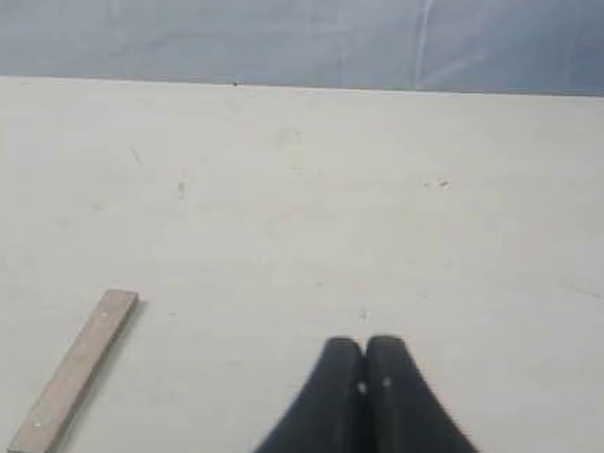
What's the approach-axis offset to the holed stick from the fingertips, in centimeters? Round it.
20
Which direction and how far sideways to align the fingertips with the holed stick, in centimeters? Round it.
14 left
